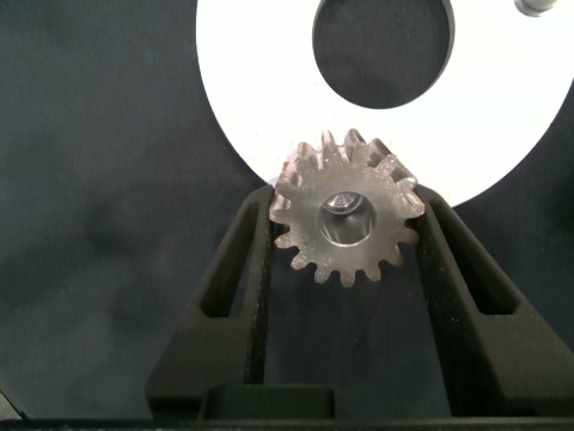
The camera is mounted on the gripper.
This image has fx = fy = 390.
What distance separates pixel (x=18, y=224) from the camera? A rough figure will do. about 19 cm
What distance separates the planetary gear located at (x=311, y=244) from the camera? A rough figure will do. about 11 cm
What distance separates the white disc located at (x=263, y=132) from the camera? A rough figure will do. about 15 cm
What distance separates pixel (x=132, y=315) from the camera? A rough figure will do. about 19 cm
What distance separates pixel (x=480, y=269) from the camera? A rough figure will do. about 9 cm
